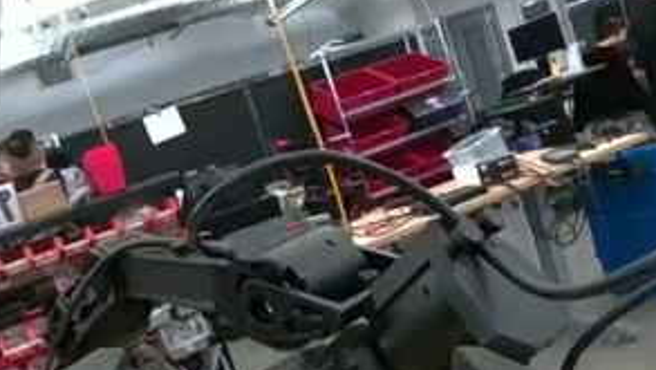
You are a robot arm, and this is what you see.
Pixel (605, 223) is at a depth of 3.56 m.
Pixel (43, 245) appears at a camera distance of 2.28 m.
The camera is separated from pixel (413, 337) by 0.36 m.
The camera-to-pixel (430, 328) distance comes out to 0.36 m.
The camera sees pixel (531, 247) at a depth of 3.39 m.
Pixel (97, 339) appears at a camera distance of 0.54 m.
